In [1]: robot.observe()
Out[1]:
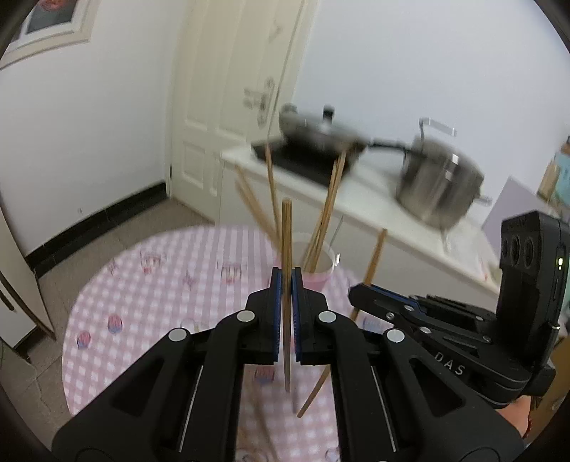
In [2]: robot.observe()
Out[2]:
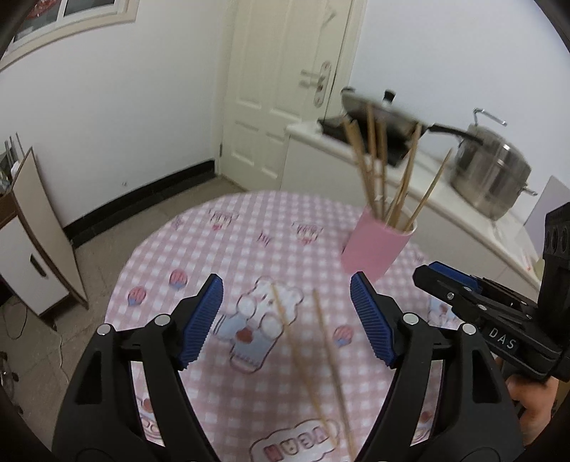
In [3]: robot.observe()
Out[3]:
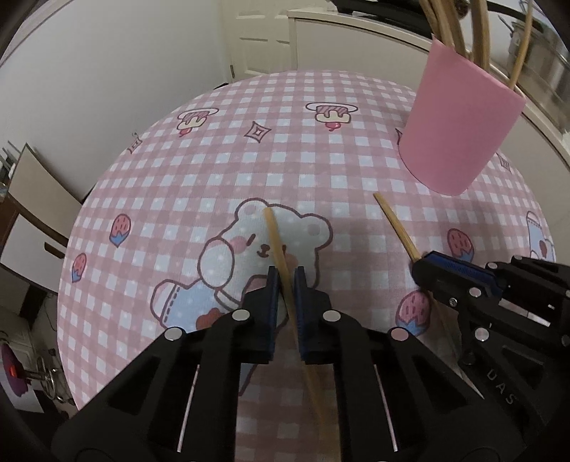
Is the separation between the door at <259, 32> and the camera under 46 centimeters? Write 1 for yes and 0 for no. 0
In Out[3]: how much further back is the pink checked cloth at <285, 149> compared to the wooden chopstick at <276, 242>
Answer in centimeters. About 4.3 centimeters
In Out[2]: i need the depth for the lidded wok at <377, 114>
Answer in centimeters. About 54.0 centimeters
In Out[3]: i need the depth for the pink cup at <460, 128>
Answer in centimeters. About 10.0 centimeters
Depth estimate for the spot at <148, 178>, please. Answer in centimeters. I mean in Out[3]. About 17.4 centimeters
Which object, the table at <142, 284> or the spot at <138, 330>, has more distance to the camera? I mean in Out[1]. The table at <142, 284>
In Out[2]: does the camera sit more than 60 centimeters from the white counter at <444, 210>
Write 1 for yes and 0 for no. 0
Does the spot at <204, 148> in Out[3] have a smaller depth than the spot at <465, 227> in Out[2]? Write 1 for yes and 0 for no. 1
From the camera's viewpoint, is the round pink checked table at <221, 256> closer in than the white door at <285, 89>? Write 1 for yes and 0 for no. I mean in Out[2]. 1
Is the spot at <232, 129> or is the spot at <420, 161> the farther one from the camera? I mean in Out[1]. The spot at <232, 129>
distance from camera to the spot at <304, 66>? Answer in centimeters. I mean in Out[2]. About 94.1 centimeters
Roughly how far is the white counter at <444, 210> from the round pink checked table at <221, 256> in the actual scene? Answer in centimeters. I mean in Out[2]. About 50.3 centimeters
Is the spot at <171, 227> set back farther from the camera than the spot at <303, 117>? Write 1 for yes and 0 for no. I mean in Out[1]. 1
